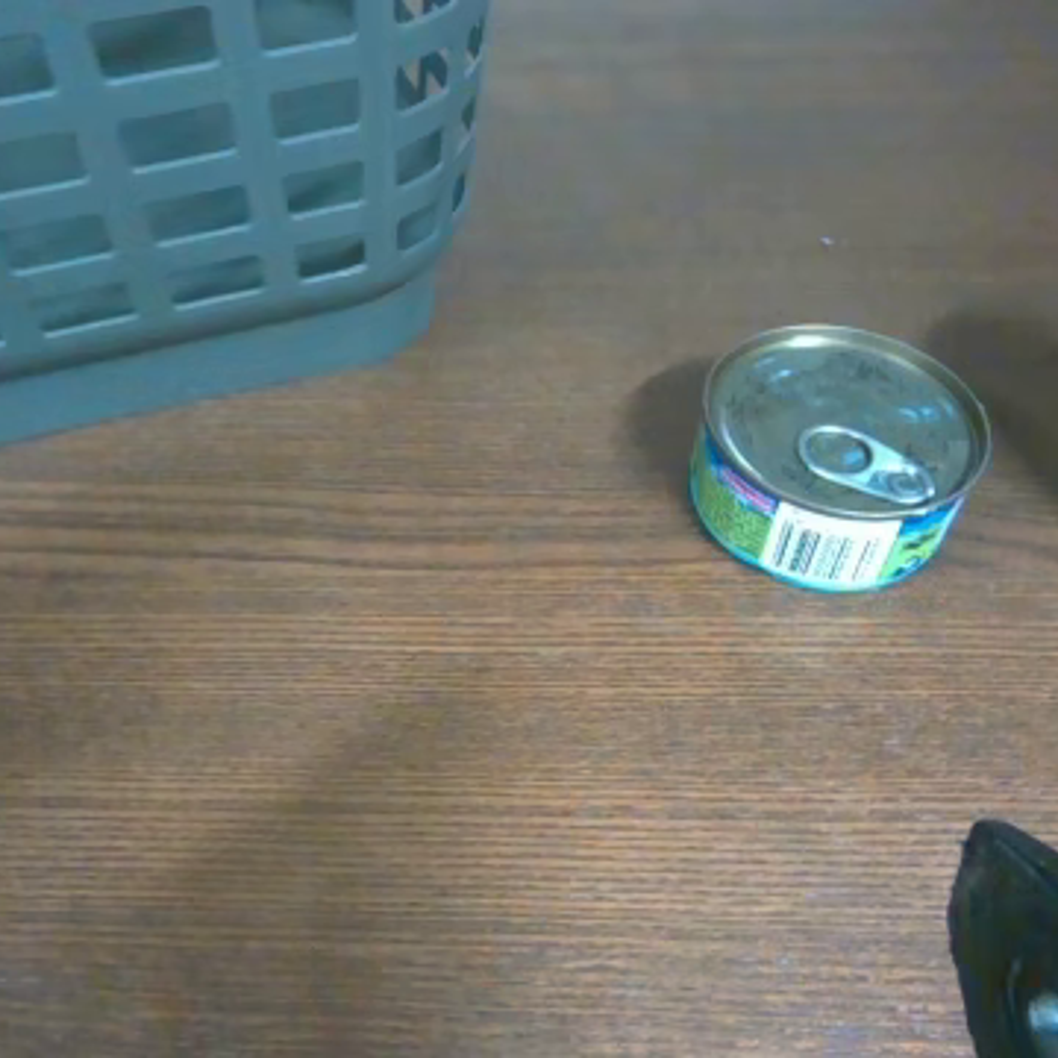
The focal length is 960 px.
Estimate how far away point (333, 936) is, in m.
0.206
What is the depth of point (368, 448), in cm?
30.1
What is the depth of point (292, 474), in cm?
29.5
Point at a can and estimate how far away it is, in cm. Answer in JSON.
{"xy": [844, 439], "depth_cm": 25.6}
